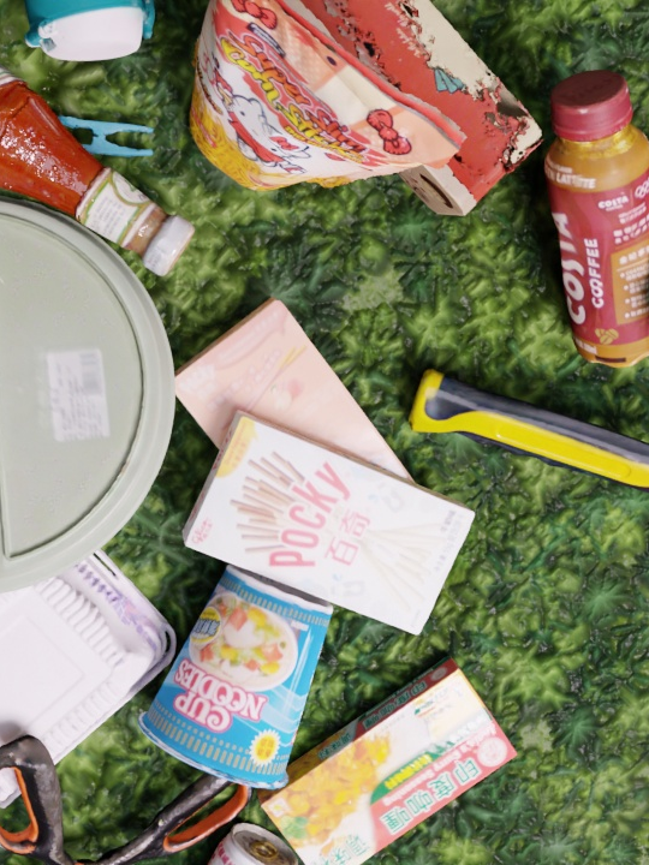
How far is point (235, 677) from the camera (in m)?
0.618
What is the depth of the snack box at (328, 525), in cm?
66.0
